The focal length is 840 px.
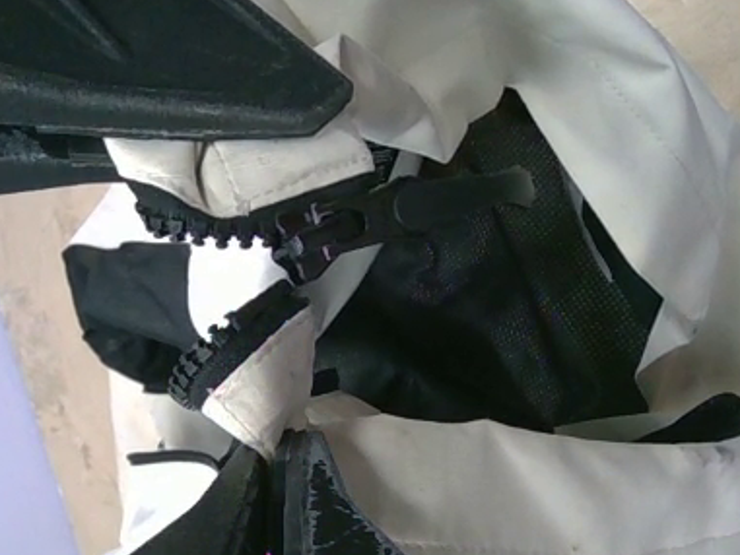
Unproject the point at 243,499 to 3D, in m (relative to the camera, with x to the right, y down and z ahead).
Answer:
(-0.017, 0.029, 0.109)

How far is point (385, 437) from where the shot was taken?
178 millimetres

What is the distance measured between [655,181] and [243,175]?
0.121m

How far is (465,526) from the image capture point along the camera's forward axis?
0.185 metres

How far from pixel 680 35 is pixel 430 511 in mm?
279

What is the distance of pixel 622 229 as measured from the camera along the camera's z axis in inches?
8.86

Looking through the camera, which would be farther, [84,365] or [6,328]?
[6,328]

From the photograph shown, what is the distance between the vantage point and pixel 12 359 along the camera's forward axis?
0.834m

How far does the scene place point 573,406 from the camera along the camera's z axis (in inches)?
16.39

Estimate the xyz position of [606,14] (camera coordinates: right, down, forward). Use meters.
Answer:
(0.055, -0.061, 0.201)

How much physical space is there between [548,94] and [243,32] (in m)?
0.097

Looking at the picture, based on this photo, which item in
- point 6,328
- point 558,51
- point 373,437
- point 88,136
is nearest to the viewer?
point 88,136

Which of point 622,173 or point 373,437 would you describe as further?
point 622,173

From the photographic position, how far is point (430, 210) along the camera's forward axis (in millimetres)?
167

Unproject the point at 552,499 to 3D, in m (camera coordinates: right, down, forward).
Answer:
(0.043, 0.053, 0.198)

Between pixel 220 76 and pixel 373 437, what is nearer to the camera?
pixel 220 76

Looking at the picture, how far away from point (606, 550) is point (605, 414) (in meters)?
0.205

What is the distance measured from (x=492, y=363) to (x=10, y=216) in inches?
22.74

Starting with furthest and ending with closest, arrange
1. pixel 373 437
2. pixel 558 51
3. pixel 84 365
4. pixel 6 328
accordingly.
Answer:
pixel 6 328 → pixel 84 365 → pixel 558 51 → pixel 373 437

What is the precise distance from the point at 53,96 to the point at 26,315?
2.425ft

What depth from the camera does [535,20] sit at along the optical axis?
0.201m

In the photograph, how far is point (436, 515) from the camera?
181 mm

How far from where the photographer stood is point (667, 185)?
220 mm
